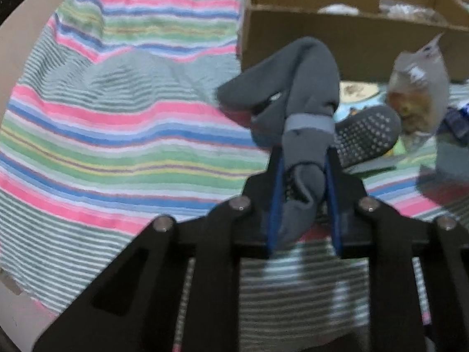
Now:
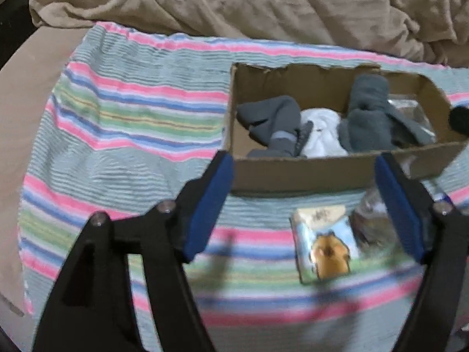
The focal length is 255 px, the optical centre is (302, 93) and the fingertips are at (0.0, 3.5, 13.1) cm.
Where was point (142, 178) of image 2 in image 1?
[143, 75]
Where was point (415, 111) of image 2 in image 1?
[433, 17]
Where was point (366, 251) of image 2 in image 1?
[406, 146]
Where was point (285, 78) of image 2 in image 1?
out of view
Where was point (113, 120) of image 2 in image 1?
[117, 34]
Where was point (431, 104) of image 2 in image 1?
[448, 10]
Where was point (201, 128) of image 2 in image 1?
[212, 33]
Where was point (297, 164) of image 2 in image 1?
[321, 20]
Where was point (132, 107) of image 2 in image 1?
[138, 19]
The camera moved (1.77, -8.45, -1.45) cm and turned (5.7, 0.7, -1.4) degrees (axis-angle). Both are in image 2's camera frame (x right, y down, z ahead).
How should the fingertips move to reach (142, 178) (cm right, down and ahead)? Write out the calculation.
Match in image 1: (143, 75)
Lens distortion: too large to triangulate
Depth ≈ 19.7 cm
Right of the camera ≈ -15.2 cm
Down from the camera ≈ 8.1 cm
Offset = (right, down, depth) - fingertips = (-15.2, 8.1, 19.7) - (0.0, 3.5, 13.1) = (-15.2, 4.6, 6.6) cm
Between the fingers? no
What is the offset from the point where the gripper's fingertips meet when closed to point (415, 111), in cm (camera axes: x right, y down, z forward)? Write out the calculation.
Match in image 1: (433, 17)
Lens distortion: too large to triangulate
Depth ≈ 29.6 cm
Right of the camera ≈ 14.2 cm
Down from the camera ≈ 2.3 cm
Offset = (right, down, depth) - fingertips = (14.2, 2.3, 29.6) - (0.0, 3.5, 13.1) = (14.2, -1.2, 16.5) cm
Between the fingers? no
